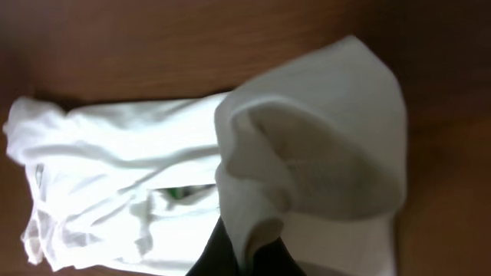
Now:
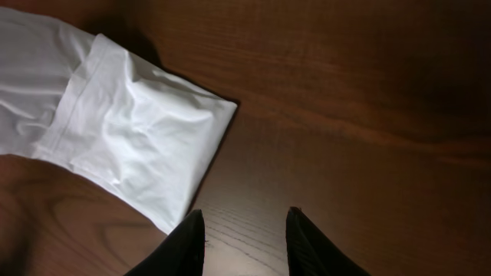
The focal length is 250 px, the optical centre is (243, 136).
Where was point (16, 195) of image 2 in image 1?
out of view
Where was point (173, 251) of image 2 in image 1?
on the gripper
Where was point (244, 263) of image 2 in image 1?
out of view
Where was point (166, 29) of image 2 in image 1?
[42, 72]
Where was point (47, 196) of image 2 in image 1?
out of view
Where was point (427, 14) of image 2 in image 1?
out of view
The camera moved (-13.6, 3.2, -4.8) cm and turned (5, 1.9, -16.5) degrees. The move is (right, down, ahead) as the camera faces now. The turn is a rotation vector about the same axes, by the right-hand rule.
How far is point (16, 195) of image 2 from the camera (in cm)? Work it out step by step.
Same point in image 1: out of view, so can't triangulate
Depth ≈ 43.2 cm
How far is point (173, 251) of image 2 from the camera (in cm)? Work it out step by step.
Same point in image 1: it moves with the camera, so can't triangulate
Depth ≈ 6.3 cm
